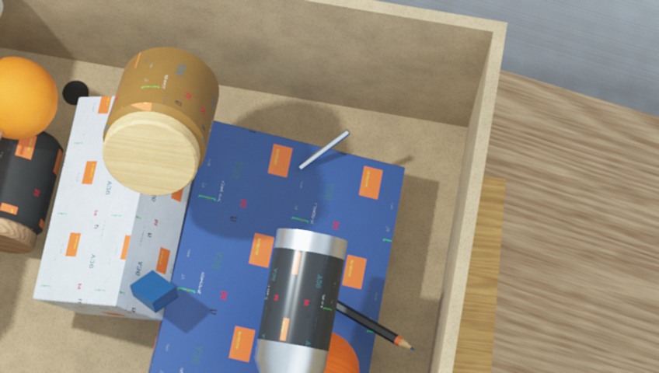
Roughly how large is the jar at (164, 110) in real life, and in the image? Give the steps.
Real size ~ 12.0 cm
Edge pixels: (137, 192), (184, 51)
Size in the image = sqrt((184 - 137)**2 + (192 - 51)**2) = 149 px
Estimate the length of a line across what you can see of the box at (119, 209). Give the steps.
Real size ~ 11.3 cm
Edge pixels: (57, 195), (181, 224)
Size in the image = sqrt((181 - 57)**2 + (224 - 195)**2) = 127 px
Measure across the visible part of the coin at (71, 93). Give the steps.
Real size ~ 2.5 cm
Edge pixels: (64, 100), (84, 84)
Size in the image = sqrt((84 - 64)**2 + (100 - 84)**2) = 26 px
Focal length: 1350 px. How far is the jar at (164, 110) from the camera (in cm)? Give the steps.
Depth = focal length * real size / size in the image = 1350 * 12.0 / 149 = 108.7 cm
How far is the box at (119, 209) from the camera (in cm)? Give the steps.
Depth = focal length * real size / size in the image = 1350 * 11.3 / 127 = 120.1 cm
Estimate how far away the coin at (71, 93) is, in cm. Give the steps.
Depth = focal length * real size / size in the image = 1350 * 2.5 / 26 = 129.8 cm
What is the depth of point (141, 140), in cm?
103.0
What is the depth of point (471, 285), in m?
1.24
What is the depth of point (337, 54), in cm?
118.1
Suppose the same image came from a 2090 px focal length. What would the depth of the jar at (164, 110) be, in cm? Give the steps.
Depth = focal length * real size / size in the image = 2090 * 12.0 / 149 = 168.3 cm
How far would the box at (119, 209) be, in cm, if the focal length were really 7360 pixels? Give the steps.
Depth = focal length * real size / size in the image = 7360 * 11.3 / 127 = 654.9 cm
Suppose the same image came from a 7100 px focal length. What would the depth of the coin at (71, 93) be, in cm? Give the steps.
Depth = focal length * real size / size in the image = 7100 * 2.5 / 26 = 682.7 cm
